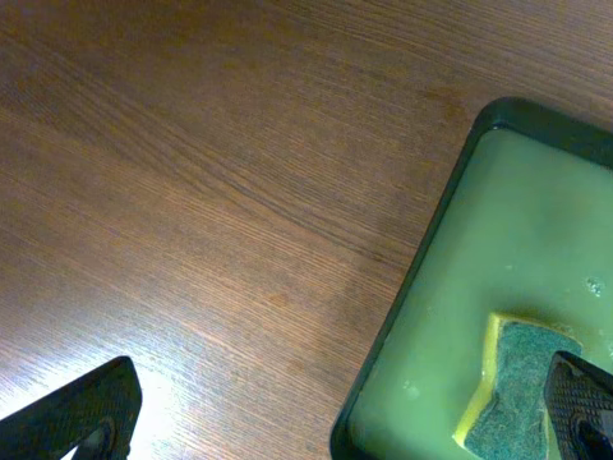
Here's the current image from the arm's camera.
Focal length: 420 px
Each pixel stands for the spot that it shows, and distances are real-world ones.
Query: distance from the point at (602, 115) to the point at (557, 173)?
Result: approximately 0.059 m
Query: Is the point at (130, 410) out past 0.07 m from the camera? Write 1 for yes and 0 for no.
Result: 1
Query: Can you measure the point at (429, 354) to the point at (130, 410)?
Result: approximately 0.233 m
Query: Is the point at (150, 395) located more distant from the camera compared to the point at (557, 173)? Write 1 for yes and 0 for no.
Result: 1
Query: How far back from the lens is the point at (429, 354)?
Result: approximately 0.286 m
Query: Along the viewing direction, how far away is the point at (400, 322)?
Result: approximately 0.293 m
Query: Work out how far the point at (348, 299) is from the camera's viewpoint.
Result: approximately 0.309 m
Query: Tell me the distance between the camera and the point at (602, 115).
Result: approximately 0.287 m
